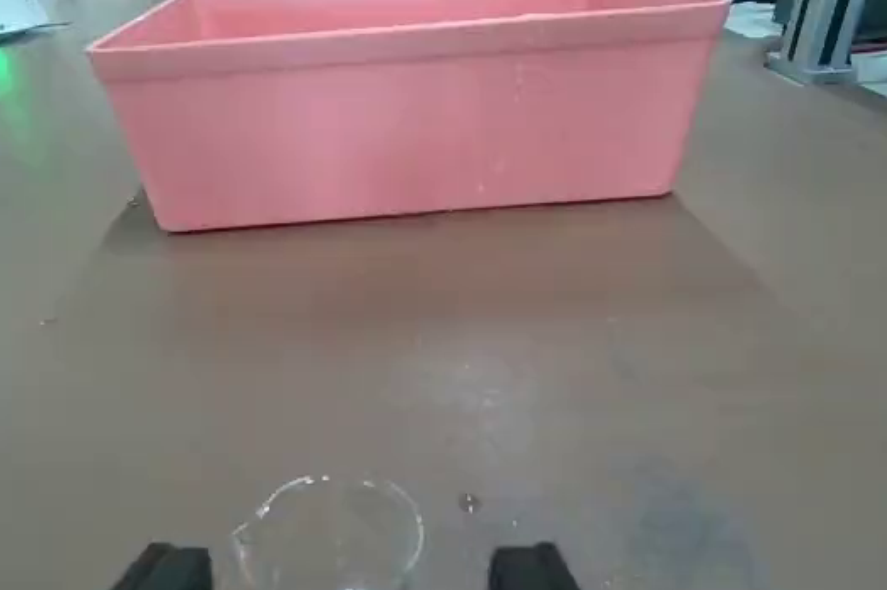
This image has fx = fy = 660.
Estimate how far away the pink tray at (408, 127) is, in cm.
33.6
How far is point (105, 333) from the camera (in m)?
0.298
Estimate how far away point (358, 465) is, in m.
0.221
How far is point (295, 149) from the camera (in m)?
0.347
